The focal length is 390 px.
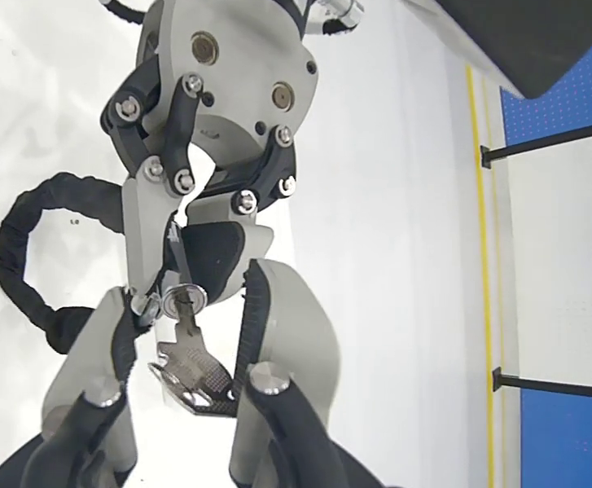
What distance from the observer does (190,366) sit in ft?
0.451

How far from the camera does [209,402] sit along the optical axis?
0.133m

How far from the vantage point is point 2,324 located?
0.310m

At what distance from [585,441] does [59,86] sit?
3242 millimetres

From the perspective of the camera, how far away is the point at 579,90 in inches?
107.41

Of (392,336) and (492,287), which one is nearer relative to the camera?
(392,336)

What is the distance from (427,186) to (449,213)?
0.927ft

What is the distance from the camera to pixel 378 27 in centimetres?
200.8

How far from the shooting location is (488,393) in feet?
9.060

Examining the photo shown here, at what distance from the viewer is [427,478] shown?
6.941 ft

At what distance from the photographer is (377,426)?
1805 mm

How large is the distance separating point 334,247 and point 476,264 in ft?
4.739

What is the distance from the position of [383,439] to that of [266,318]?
1.998 m

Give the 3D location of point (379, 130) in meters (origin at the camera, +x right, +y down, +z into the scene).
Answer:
(0.364, -0.514, 1.970)

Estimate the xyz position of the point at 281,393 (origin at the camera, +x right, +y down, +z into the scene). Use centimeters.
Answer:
(-0.3, 3.3, 8.4)

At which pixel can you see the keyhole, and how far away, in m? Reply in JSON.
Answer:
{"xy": [184, 301], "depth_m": 0.148}

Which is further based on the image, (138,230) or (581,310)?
(581,310)

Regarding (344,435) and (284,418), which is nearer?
(284,418)
